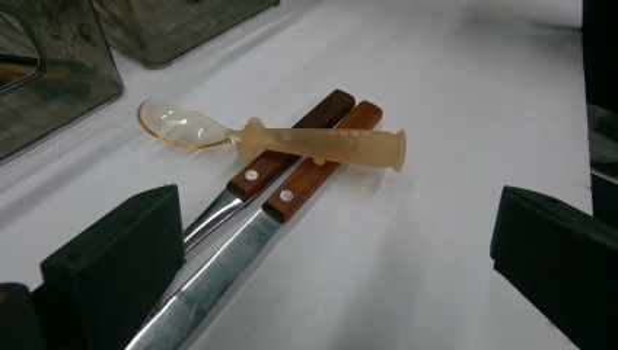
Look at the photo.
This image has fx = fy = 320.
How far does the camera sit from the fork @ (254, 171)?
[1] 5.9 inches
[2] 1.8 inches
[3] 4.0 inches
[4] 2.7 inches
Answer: [1]
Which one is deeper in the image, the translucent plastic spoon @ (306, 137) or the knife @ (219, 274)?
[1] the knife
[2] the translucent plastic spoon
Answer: [2]
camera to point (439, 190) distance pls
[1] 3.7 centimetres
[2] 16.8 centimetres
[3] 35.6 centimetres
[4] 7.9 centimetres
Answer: [2]
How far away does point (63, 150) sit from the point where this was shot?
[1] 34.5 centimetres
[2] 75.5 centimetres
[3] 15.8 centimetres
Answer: [3]
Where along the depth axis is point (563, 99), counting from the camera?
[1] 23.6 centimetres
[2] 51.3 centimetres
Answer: [1]
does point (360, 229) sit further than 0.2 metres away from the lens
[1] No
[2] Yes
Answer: [1]
